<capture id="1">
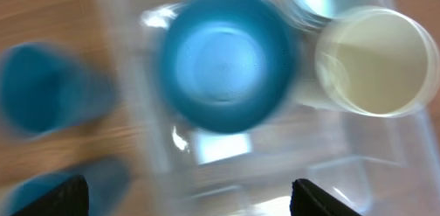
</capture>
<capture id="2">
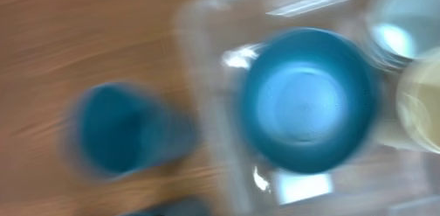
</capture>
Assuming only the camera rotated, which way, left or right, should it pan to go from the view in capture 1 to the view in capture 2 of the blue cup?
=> left
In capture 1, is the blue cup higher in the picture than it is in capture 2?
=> yes
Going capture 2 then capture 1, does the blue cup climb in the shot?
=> yes
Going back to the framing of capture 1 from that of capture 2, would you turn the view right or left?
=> right
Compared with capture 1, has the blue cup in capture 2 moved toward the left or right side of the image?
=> right
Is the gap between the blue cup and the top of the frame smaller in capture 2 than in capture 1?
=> no
